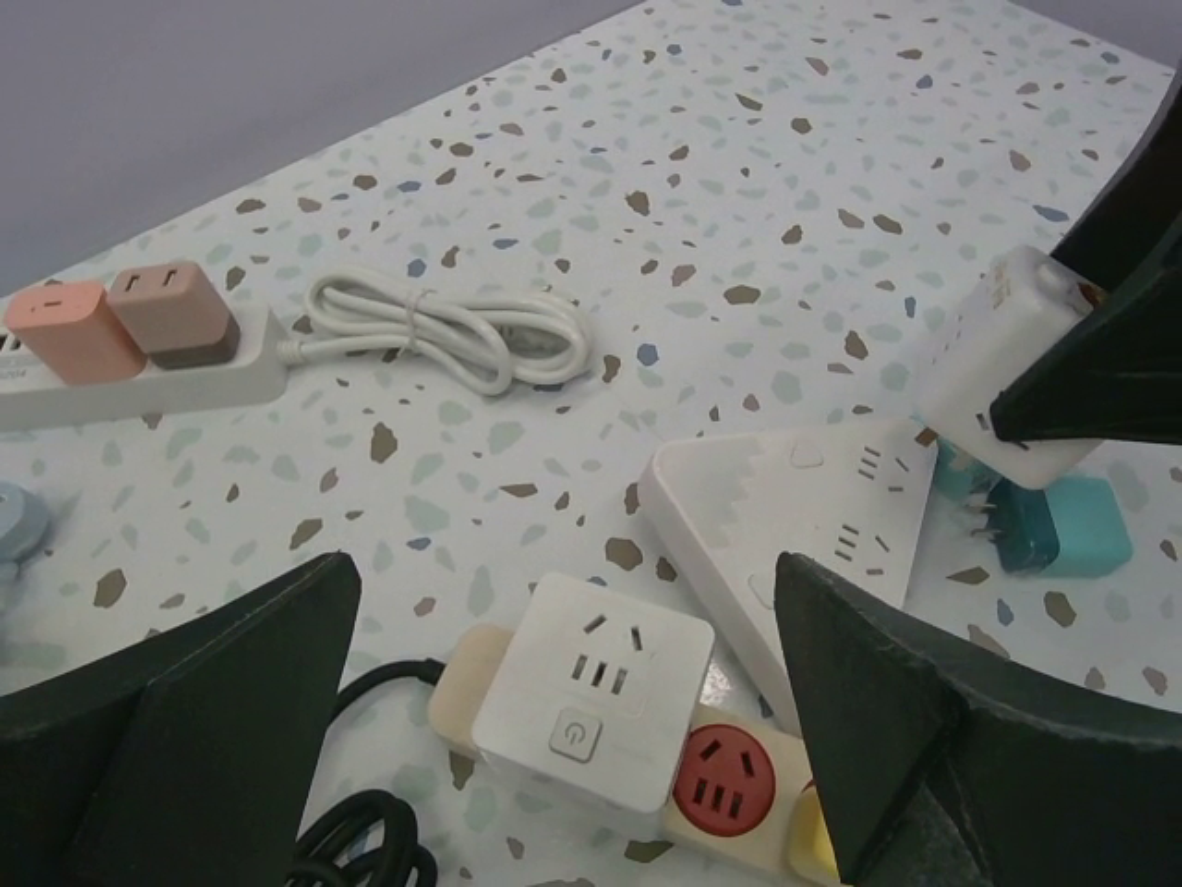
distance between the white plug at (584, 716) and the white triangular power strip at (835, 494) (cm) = 15.4
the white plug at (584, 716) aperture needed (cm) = 5.8
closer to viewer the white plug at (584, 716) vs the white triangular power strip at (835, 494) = white plug
